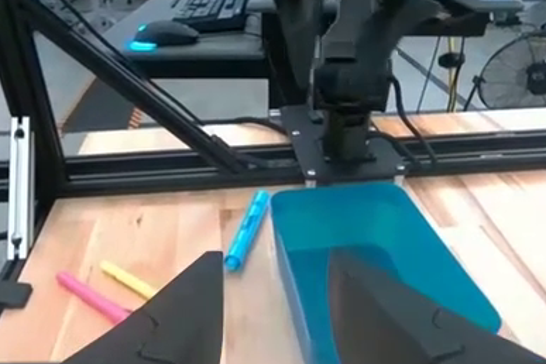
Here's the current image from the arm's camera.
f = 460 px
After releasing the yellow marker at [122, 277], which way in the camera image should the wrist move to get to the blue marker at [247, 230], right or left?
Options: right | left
right
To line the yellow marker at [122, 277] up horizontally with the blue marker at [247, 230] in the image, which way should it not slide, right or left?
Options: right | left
left
